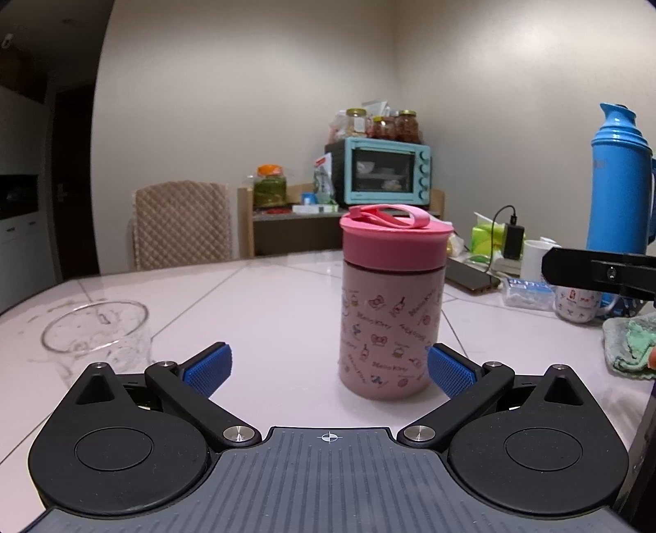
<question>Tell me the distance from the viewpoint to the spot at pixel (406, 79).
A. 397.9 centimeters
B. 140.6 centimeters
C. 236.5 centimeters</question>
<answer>B. 140.6 centimeters</answer>
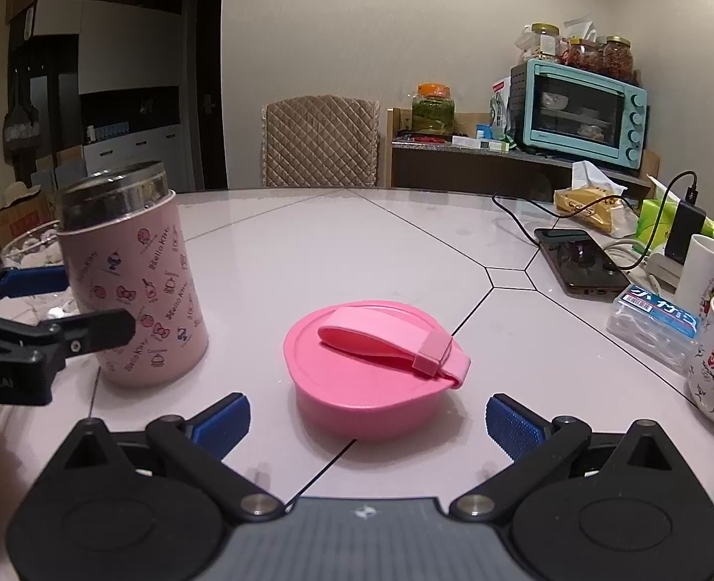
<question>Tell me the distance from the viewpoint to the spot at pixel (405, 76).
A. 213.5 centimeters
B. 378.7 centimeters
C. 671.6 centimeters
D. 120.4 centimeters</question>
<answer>D. 120.4 centimeters</answer>
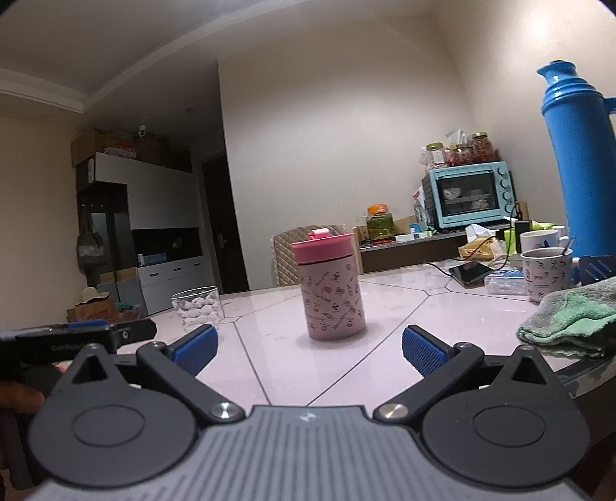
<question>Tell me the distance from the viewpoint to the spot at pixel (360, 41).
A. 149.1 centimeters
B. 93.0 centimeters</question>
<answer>A. 149.1 centimeters</answer>
